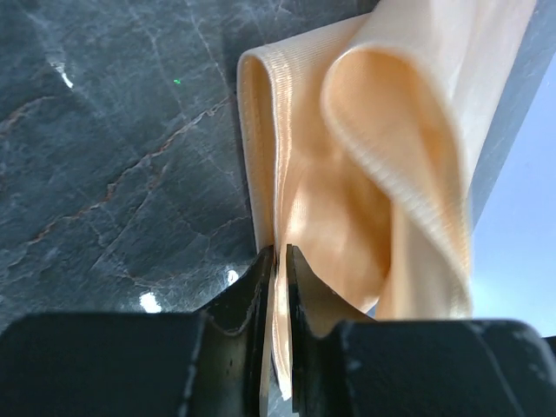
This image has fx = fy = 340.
Input: Please estimate how far the surface at [499, 30] lies from the surface at [451, 31].
Options: 6.0 inches | 2.9 inches | 4.2 inches
Output: 4.2 inches
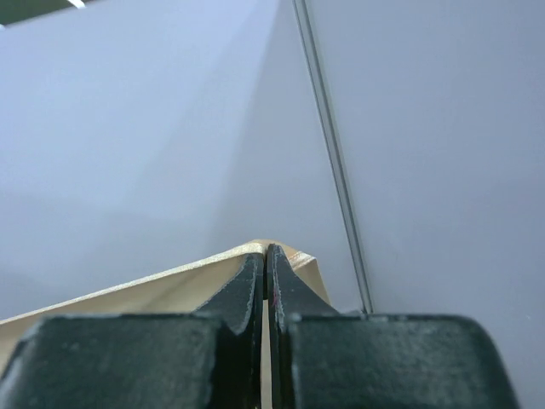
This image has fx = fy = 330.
Input: Please estimate how far the surface at [217, 39] lies from the surface at [163, 84].
Options: 6.1 inches | 17.5 inches | 8.7 inches | 12.3 inches
Output: 6.1 inches
